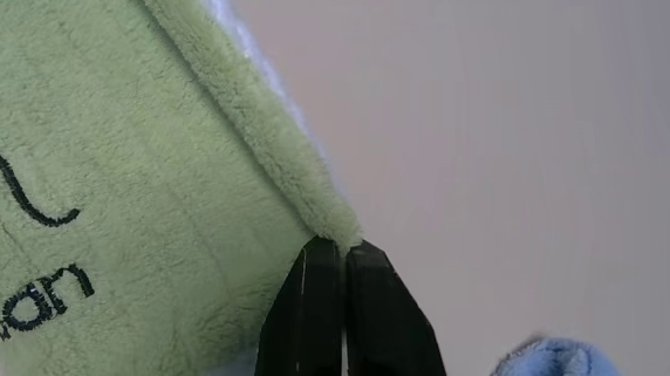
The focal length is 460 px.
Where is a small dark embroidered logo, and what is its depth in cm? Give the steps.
Location: (9, 320)
Edge pixels: (31, 283), (50, 319)
Size in the image = √((50 − 31)² + (319 − 283)²) = 41 px
Actual size ≈ 1.0 cm
Depth = focal length × actual size ÷ size in the image = 460 × 1.0 ÷ 41 = 11.2 cm
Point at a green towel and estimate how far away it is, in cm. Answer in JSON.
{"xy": [127, 189], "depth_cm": 12.5}
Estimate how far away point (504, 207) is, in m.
0.23
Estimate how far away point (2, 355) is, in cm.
11.5
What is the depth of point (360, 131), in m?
0.19
